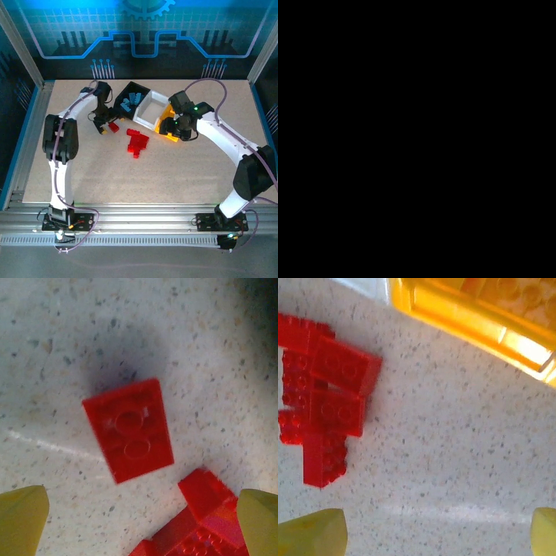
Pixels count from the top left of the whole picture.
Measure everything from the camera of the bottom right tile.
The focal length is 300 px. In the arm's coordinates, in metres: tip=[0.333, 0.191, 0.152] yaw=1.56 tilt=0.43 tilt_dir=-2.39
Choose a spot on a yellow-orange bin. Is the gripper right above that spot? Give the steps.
Yellow-orange bin: at (417, 301)
Spot straight below the gripper: (493, 429)
Offset right in the picture: about -0.043 m
Offset up in the picture: about 0.088 m
Picture right, in the arm's axes = (cos(yaw), sin(yaw)) = (cos(1.56), sin(1.56)) = (0.011, 1.000)
Picture up, in the arm's axes = (-sin(yaw), cos(yaw)) = (-1.000, 0.011)
Move = offset right * picture right + offset up * picture up = -0.043 * (0.011, 1.000) + 0.088 * (-1.000, 0.011) = (-0.088, -0.042) m
Goal = tip + move = (0.333, 0.191) + (-0.088, -0.042) = (0.245, 0.149) m
Distance to move = sqrt((-0.088)^2 + (-0.042)^2) = 0.098 m
Lined up (within 0.02 m)? 0.098 >= 0.02, so no
